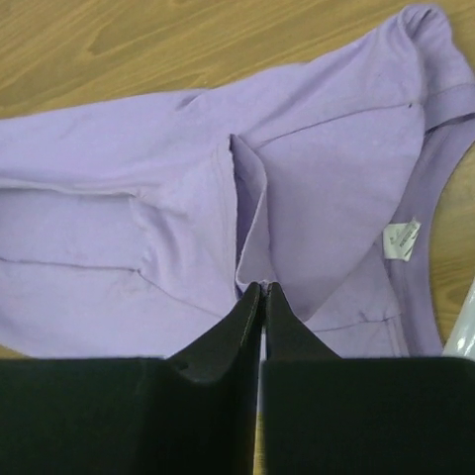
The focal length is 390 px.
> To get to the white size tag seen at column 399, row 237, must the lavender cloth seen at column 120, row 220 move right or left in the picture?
right
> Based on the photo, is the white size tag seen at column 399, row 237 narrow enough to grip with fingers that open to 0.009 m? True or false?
false
